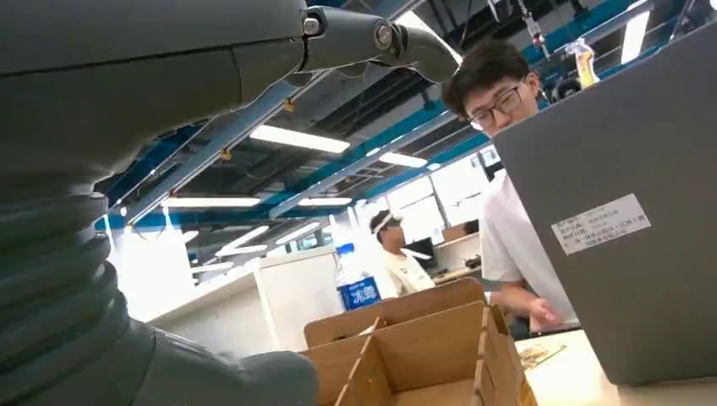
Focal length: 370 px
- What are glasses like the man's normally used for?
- They are used to help someone see more clearly.
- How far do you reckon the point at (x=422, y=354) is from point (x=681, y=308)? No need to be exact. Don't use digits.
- Twenty-one centimetres.
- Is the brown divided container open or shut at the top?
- Open at the top.
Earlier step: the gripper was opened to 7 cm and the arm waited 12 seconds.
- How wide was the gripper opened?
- 7 cm
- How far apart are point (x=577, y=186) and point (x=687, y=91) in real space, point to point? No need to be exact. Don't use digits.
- Ten centimetres.
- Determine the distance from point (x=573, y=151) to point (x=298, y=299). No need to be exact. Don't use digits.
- Forty-nine centimetres.
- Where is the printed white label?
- The white label is stuck on the back of the grey panel, which looks like a laptop lid.
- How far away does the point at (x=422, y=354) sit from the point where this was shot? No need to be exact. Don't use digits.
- Twenty-nine centimetres.
